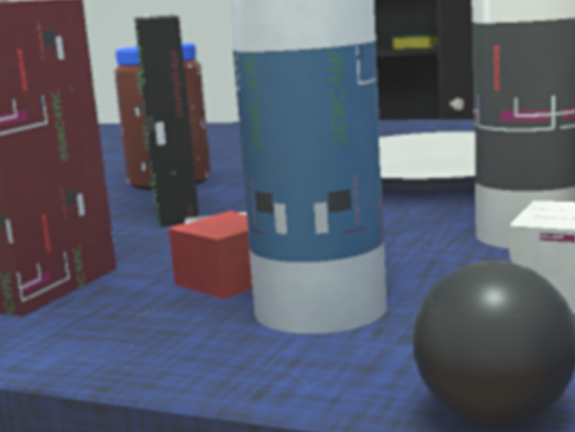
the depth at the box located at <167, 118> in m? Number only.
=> 0.711
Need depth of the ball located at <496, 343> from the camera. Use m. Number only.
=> 0.332
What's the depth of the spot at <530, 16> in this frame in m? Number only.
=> 0.562
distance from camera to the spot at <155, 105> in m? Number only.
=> 0.707
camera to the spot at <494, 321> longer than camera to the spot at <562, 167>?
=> no
